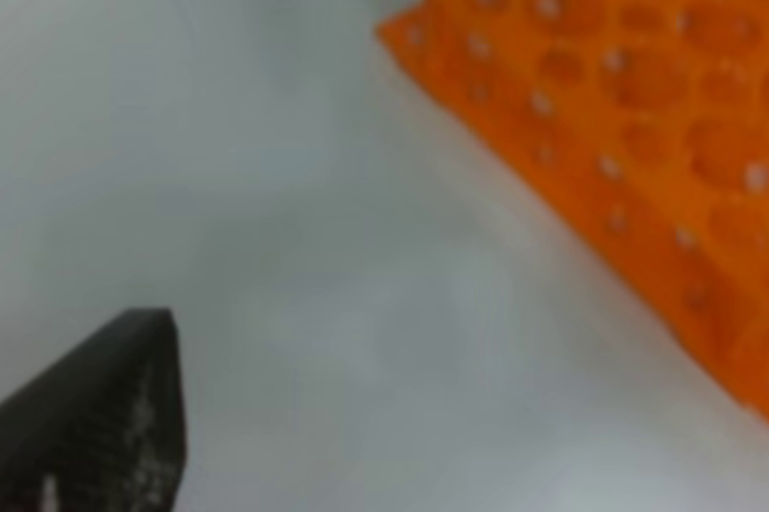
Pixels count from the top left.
How far ahead of your fingertips is the rack @ column 712, row 106, counting only the way the gripper faces?
[A] 19.2 centimetres
[B] 9.3 centimetres
Answer:
[A]
What's the lateral misalignment of the rack @ column 712, row 106 relative to the jaws?
[A] right by 8.0 centimetres
[B] left by 8.0 centimetres
Answer:
[A]
